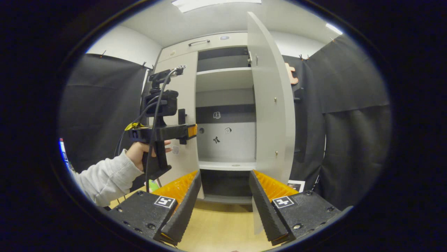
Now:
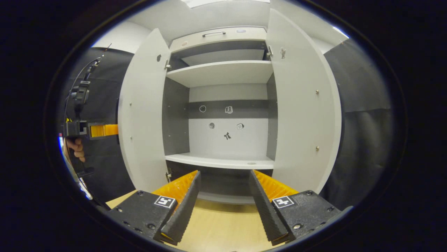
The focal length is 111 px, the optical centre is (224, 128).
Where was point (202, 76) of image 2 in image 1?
hidden
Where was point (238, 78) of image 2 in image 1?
[224, 85]
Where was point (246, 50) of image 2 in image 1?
[231, 57]
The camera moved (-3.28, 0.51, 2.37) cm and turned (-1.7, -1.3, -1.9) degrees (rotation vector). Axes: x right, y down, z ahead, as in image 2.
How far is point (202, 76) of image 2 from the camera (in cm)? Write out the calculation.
In image 1: hidden, so can't triangulate
Depth by eye: about 30.5 cm
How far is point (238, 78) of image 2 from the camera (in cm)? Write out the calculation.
In image 1: (224, 85)
Lens distortion: too large to triangulate
Depth by eye: about 32.8 cm
